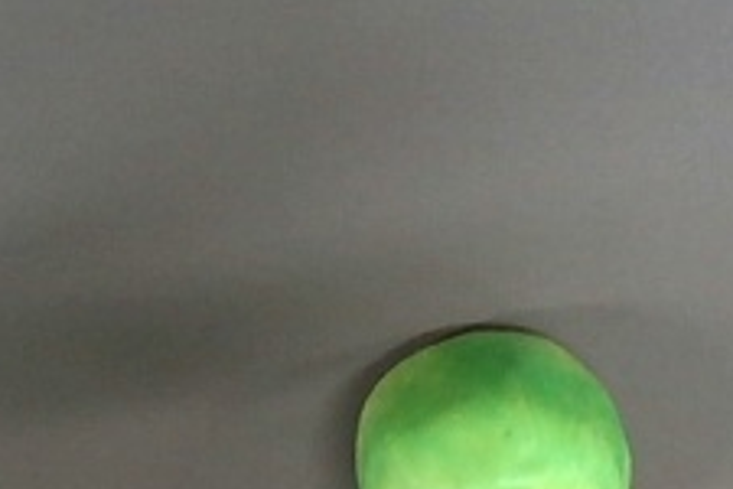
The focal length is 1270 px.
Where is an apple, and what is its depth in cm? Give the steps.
Location: (496, 474)
Endpoints: (356, 474), (633, 474)
Size in the image = 633 - 356 = 277 px
Actual size ≈ 7.8 cm
Distance = focal length · actual size / size in the image = 1270 · 7.8 / 277 = 35.8 cm
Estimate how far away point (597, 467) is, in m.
0.343
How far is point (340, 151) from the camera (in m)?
0.357
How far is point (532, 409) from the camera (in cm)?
34.4
